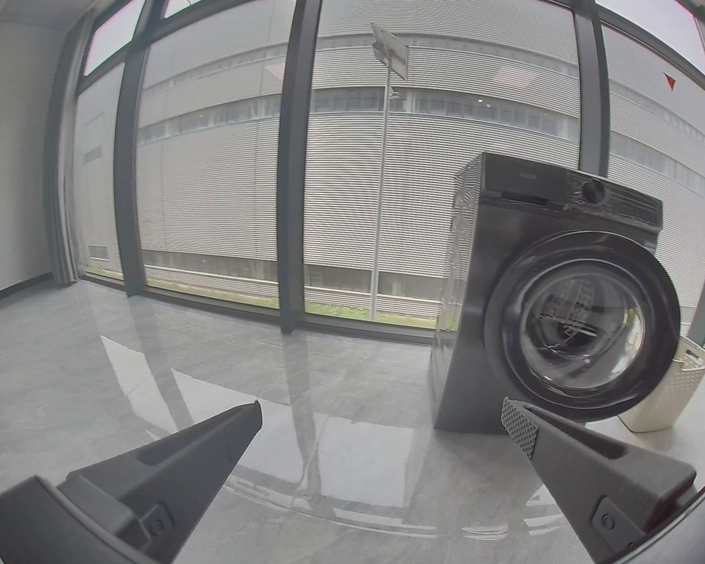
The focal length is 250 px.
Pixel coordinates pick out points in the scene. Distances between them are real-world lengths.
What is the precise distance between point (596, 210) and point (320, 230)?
114.7 centimetres

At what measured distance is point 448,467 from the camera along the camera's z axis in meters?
0.59

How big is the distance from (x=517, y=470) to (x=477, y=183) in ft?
2.68

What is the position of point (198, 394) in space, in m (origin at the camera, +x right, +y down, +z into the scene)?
(-0.597, 0.429, 0.845)

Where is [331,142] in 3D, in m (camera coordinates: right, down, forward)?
(-0.110, -0.685, 1.145)

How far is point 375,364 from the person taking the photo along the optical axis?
1.10 m

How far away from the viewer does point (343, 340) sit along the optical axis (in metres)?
1.30

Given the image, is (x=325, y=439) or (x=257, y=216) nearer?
(x=325, y=439)

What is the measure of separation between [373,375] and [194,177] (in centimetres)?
151.8

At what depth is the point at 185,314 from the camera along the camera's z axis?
1.47 meters

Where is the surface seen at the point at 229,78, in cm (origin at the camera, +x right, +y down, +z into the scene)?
(-72.5, -114.7, 111.6)

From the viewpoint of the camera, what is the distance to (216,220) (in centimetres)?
140.9

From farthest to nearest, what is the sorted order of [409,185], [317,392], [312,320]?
[312,320]
[409,185]
[317,392]

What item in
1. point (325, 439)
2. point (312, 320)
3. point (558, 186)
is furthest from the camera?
point (312, 320)

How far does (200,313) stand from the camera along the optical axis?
1.50 meters

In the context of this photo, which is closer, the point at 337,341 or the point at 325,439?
the point at 325,439

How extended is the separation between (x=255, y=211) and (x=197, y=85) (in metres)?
0.93

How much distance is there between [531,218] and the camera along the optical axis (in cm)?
47.8

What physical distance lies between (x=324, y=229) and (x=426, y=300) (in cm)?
64.6

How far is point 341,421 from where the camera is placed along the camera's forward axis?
781 mm

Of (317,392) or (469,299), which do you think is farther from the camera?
(317,392)

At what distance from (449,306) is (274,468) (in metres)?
0.71

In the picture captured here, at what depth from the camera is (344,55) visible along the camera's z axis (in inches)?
39.01
